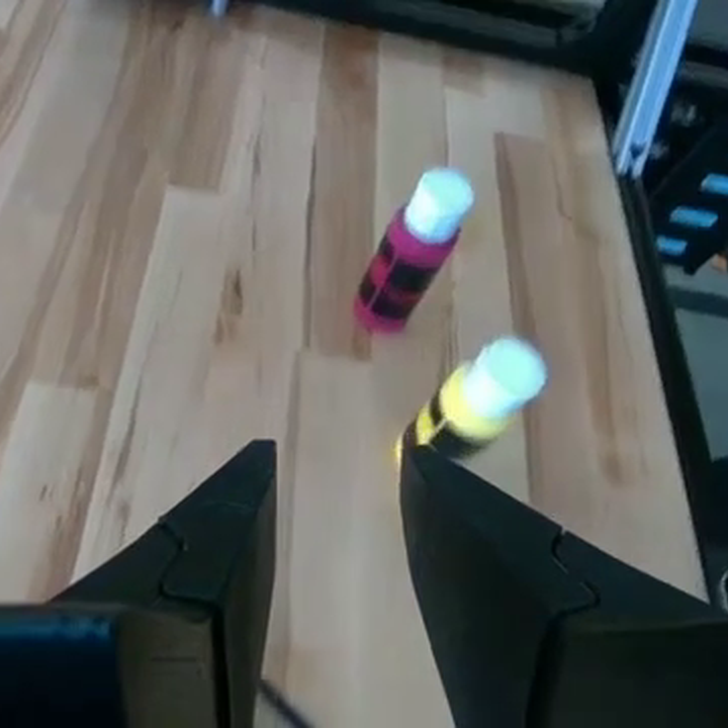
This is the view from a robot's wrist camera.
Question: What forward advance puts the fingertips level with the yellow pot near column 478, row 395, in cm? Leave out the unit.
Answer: 15.0

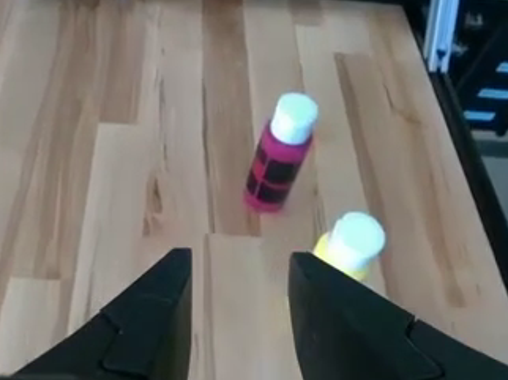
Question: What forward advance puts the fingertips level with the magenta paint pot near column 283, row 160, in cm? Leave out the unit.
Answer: 23.2

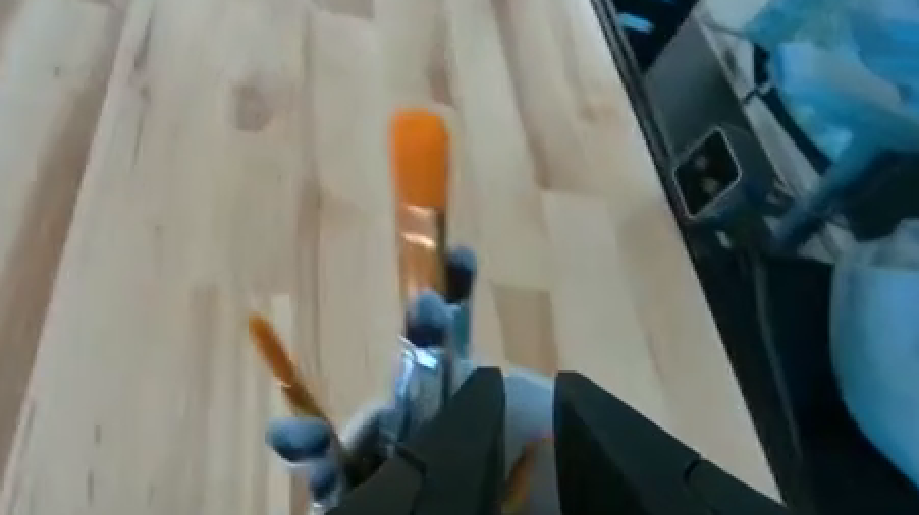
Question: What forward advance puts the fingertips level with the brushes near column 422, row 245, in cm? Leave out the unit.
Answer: 3.0

